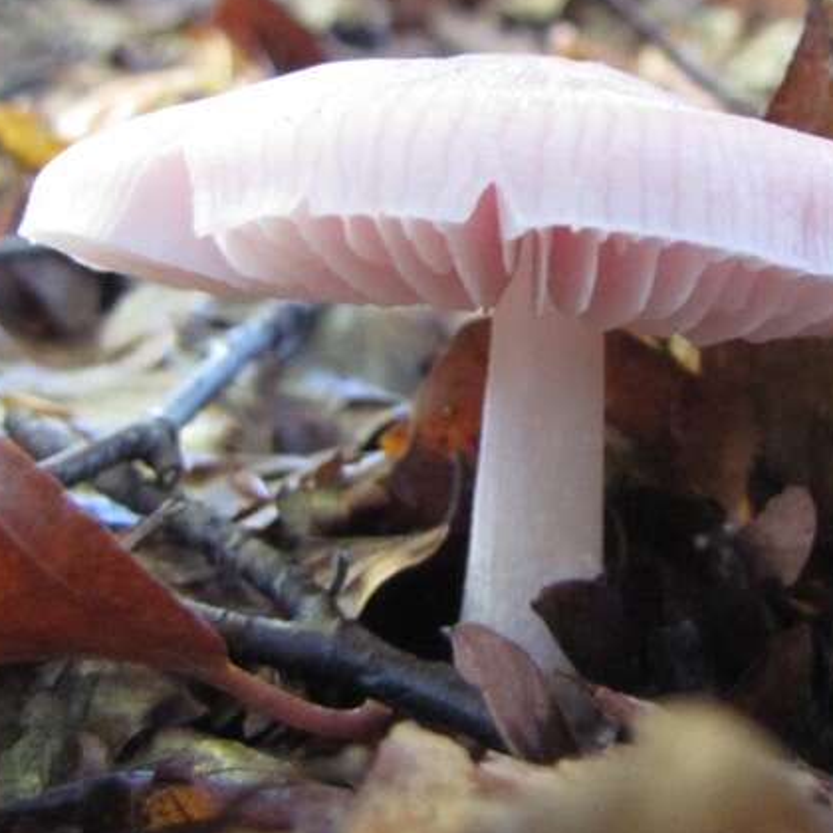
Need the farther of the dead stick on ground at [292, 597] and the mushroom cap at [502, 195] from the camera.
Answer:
the dead stick on ground
